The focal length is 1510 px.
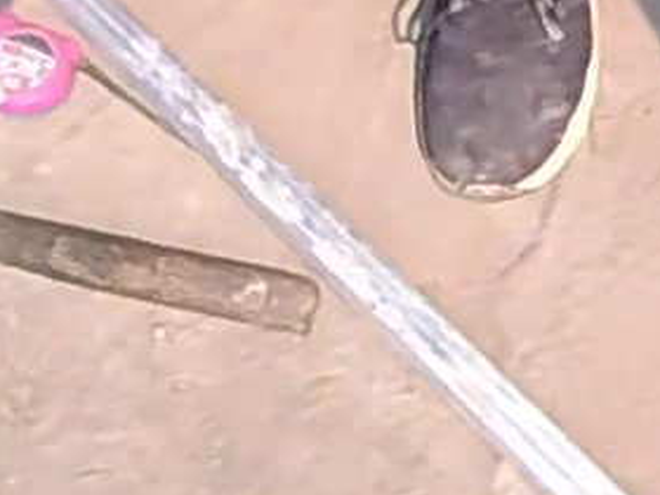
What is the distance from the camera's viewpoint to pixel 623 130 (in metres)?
1.031

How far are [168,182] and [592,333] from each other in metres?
0.302

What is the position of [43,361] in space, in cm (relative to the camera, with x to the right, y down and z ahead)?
(-18.5, 7.4, 99.0)

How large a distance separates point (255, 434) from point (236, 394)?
0.093 ft

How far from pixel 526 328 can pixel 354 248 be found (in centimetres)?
12.7

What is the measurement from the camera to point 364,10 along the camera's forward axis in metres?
1.072

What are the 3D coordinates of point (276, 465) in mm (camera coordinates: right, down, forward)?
(-33, 137, 961)

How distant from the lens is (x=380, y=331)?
0.947m

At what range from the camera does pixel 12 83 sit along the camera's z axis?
102.3 cm

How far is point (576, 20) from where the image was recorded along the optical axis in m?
1.006

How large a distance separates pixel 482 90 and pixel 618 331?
0.183 m

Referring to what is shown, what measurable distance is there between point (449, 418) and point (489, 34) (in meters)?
0.255

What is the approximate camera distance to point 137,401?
980 mm

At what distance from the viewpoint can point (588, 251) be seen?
1.011 metres

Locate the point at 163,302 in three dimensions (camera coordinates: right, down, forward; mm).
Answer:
(-108, 36, 985)

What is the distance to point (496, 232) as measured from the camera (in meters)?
1.020

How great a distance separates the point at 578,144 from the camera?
3.364 feet

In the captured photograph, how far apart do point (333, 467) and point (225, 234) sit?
0.169 meters
